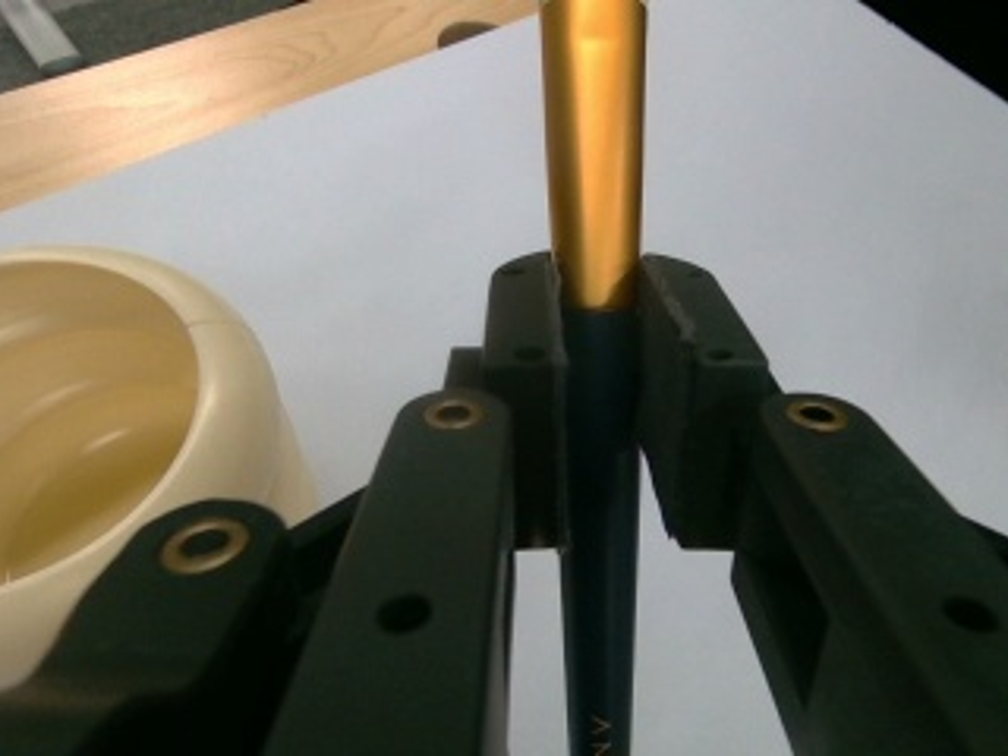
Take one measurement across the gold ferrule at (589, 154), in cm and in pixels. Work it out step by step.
Real size ~ 1.3 cm
Endpoints: (549, 154), (641, 154)
Size in pixels = 641 - 549 = 92 px
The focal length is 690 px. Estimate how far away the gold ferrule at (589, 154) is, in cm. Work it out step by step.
Distance = focal length * real size / size in pixels = 690 * 1.3 / 92 = 9.8 cm
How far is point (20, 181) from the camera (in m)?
0.316
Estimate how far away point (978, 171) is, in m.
0.398
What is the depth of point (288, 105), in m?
0.368
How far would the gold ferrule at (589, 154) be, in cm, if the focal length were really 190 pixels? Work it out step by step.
Distance = focal length * real size / size in pixels = 190 * 1.3 / 92 = 2.7 cm
